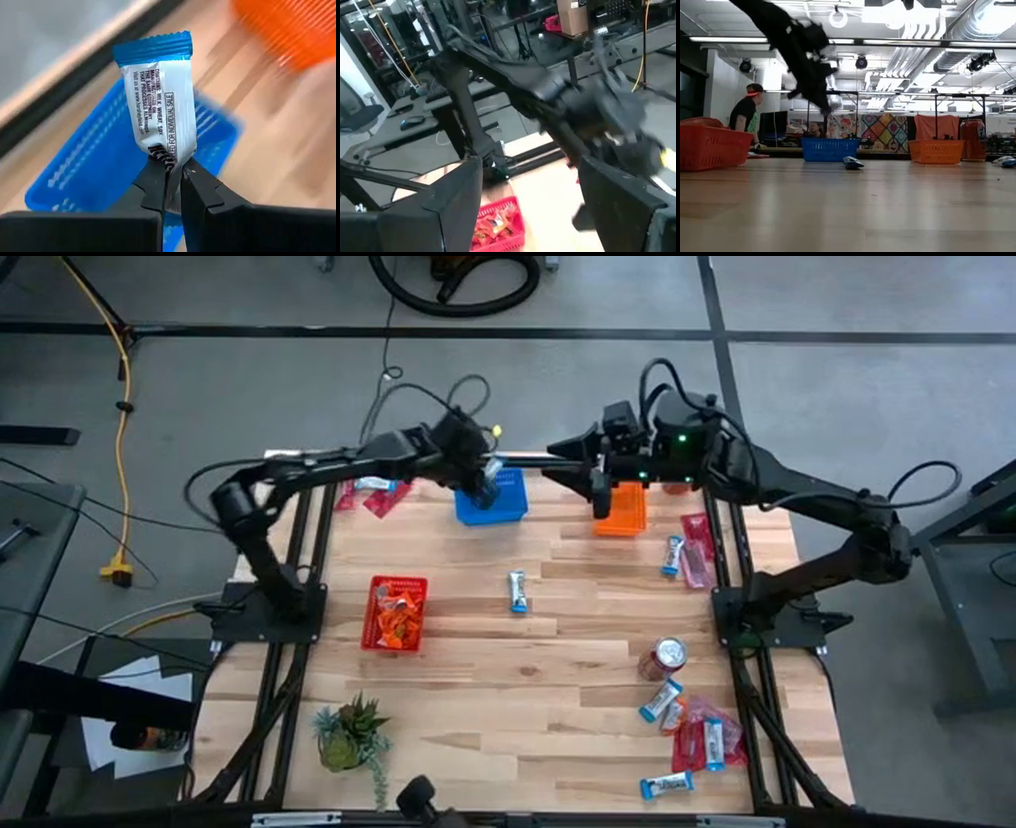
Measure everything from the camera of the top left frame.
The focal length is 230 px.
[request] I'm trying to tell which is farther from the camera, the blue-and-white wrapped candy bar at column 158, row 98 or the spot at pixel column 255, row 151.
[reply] The spot at pixel column 255, row 151
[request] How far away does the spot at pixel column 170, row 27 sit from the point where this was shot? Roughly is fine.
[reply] 287 millimetres
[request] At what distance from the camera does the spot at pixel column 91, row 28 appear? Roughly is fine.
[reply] 305 millimetres
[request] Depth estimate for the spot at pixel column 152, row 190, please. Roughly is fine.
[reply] 69 millimetres
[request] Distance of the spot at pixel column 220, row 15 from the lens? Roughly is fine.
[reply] 309 millimetres
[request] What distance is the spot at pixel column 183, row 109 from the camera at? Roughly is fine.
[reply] 95 millimetres
